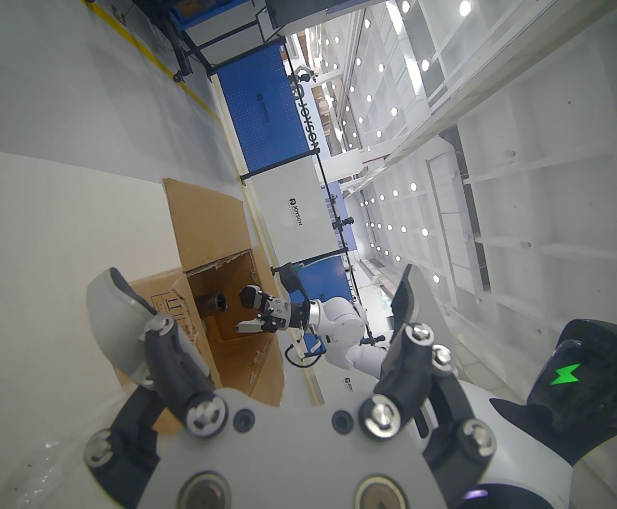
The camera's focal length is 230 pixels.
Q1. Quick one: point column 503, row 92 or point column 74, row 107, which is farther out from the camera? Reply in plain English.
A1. point column 503, row 92

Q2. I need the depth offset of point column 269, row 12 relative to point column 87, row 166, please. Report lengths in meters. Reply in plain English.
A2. Looks like 0.98 metres.

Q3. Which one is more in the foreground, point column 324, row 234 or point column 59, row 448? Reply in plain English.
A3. That would be point column 59, row 448.

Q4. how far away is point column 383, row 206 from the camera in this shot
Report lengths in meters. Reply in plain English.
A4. Its depth is about 6.92 metres.

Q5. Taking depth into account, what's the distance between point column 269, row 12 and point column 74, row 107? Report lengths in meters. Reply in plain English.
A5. 2.03 metres or so.

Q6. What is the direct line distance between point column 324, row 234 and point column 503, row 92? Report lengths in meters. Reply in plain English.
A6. They're about 3.83 metres apart.

